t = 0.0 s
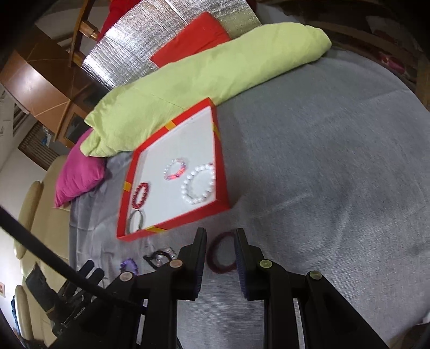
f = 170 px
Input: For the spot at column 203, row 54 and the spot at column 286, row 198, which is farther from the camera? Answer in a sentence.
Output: The more distant is the spot at column 203, row 54.
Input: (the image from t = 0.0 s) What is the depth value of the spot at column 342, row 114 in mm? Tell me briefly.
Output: Depth: 176 mm.
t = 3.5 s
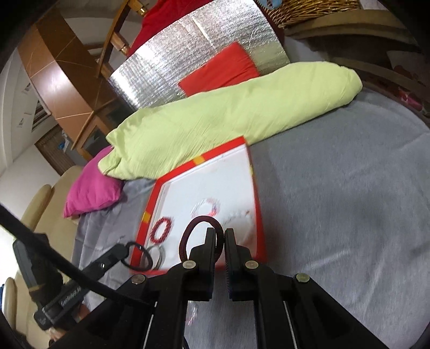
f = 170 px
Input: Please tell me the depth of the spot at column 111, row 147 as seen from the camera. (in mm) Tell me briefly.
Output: About 684 mm from the camera.
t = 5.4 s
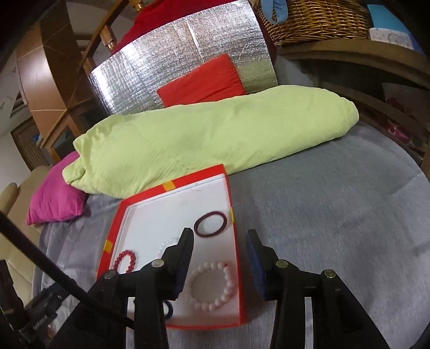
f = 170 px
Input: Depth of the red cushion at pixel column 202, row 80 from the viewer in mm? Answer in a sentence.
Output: Its depth is about 671 mm.
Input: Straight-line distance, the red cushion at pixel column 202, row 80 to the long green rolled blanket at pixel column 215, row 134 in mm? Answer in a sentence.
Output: My estimate is 549 mm.
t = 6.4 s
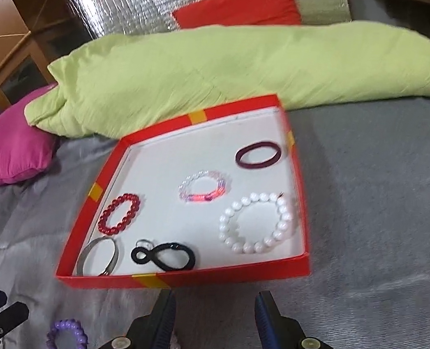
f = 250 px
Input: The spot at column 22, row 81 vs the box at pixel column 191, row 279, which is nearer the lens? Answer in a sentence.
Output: Pretty sure it's the box at pixel column 191, row 279.
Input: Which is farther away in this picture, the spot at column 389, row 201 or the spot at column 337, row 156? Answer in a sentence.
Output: The spot at column 337, row 156 is deeper.
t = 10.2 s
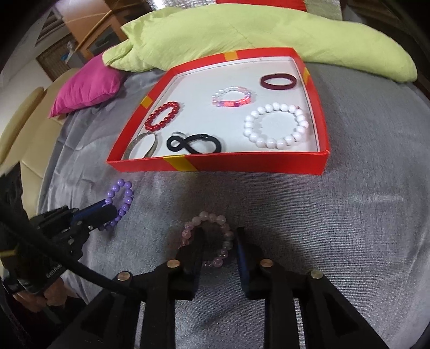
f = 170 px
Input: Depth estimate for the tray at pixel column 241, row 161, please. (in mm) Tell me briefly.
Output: 131 mm, roughly.
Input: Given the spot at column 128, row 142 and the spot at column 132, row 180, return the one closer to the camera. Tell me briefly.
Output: Looks like the spot at column 132, row 180.
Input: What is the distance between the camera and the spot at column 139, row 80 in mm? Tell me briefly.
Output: Depth: 405 mm.
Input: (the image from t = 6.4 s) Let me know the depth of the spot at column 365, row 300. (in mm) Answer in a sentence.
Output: That's 138 mm.
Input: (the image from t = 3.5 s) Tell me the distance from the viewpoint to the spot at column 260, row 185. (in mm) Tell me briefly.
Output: Around 269 mm.
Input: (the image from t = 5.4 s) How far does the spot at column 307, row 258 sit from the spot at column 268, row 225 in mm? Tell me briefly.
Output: Roughly 75 mm.
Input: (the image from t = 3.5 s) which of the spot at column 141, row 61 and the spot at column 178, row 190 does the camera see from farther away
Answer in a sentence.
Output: The more distant is the spot at column 141, row 61.
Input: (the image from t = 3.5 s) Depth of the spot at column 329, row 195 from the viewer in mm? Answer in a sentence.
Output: The camera is 189 mm from the spot at column 329, row 195.
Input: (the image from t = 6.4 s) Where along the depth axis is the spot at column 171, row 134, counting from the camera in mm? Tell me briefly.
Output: About 408 mm.
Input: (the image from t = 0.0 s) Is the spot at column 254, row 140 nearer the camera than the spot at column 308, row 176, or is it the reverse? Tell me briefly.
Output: the spot at column 308, row 176
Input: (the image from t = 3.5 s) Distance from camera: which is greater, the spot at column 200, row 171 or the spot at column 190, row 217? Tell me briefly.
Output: Farther: the spot at column 200, row 171
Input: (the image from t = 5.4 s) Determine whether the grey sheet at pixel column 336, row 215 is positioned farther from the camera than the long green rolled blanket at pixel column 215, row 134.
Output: no
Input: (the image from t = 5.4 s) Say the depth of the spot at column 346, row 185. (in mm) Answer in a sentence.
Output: The depth is 212 mm.
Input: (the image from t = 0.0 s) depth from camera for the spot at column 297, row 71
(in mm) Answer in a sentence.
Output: I'd estimate 271 mm.
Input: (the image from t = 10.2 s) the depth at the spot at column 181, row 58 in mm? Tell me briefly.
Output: Somewhere near 297 mm.
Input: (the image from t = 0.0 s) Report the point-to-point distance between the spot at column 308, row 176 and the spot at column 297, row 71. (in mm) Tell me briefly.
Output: About 281 mm apart.
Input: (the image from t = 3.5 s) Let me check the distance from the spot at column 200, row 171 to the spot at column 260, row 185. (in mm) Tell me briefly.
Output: Around 177 mm, point to point.
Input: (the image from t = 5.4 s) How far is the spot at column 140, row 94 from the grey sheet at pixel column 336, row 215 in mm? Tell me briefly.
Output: Approximately 1000 mm.
